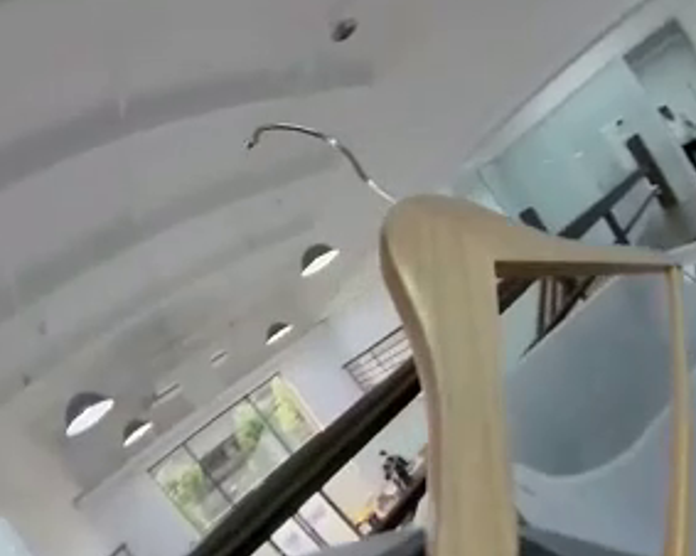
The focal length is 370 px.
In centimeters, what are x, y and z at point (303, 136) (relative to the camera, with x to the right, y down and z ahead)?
(-55.9, -166.6, 447.6)

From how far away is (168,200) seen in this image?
13.217ft

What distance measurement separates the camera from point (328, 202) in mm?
5942

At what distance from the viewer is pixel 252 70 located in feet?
11.035

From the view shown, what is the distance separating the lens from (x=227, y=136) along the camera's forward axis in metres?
3.870

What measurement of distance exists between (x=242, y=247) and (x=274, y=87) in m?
2.425

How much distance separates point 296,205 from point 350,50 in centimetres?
232.8

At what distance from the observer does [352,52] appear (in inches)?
145.91

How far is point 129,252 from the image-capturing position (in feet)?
13.648

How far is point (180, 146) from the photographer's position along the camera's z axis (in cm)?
360.9

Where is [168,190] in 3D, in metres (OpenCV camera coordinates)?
(-1.876, -0.924, 3.930)

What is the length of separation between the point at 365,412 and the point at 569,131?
209.59 inches

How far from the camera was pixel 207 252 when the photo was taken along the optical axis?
199.96 inches

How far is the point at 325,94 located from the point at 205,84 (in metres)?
1.354
